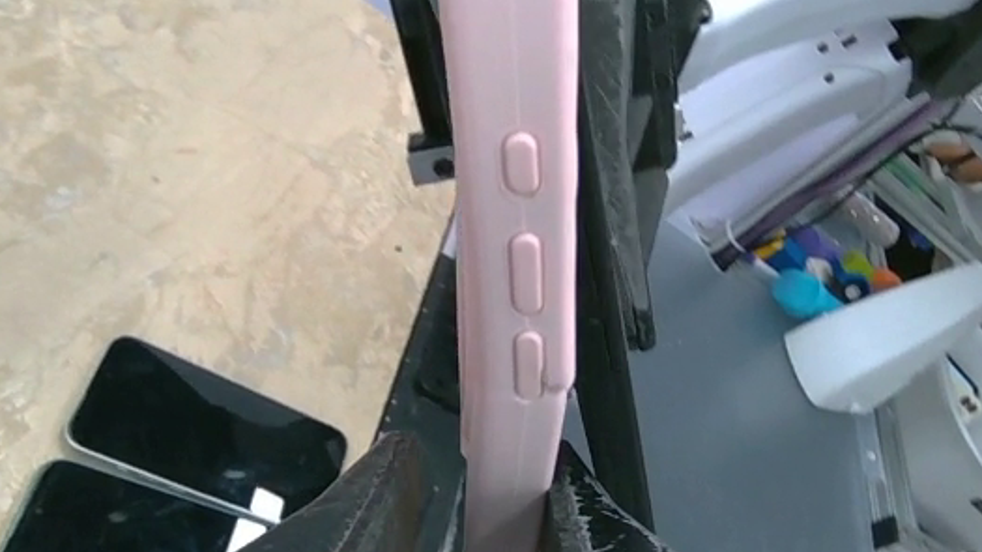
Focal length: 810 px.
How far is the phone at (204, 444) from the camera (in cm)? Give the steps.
Physical size ≈ 6.6 cm
Edge pixels: (185, 489), (232, 382)
Size in the image = √((232 − 185)² + (489 − 382)²) = 117 px
Depth = focal length × physical size ÷ size in the image = 810 × 6.6 ÷ 117 = 45.7 cm
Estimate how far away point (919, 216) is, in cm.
127.9
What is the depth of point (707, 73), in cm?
37.0
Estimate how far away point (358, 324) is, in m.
0.546
